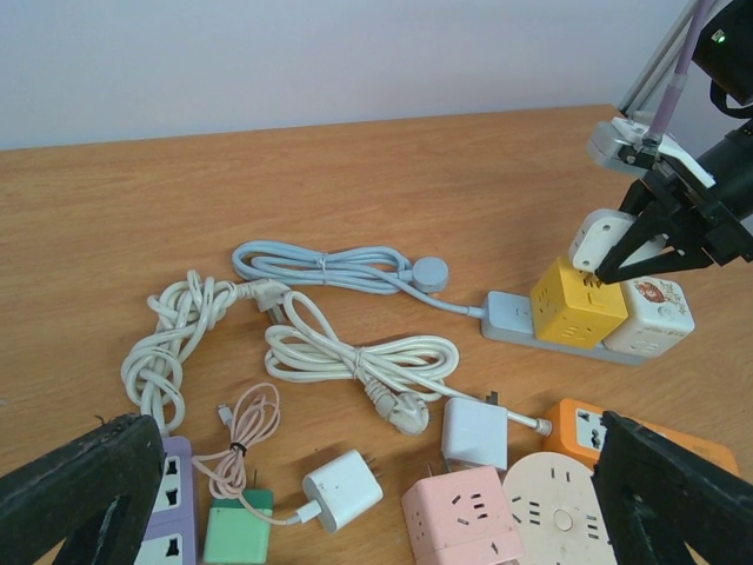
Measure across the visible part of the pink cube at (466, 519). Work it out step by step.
Real size: about 7.4 cm
Edge pixels: (409, 532), (511, 510)
Apparent size = sqrt((511 - 409)^2 + (532 - 510)^2) = 104 px
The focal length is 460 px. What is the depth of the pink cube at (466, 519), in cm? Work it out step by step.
Distance = focal length * real size / apparent size = 460 * 7.4 / 104 = 32.7 cm
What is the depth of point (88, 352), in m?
0.382
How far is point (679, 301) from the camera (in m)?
0.418
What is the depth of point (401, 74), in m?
0.623
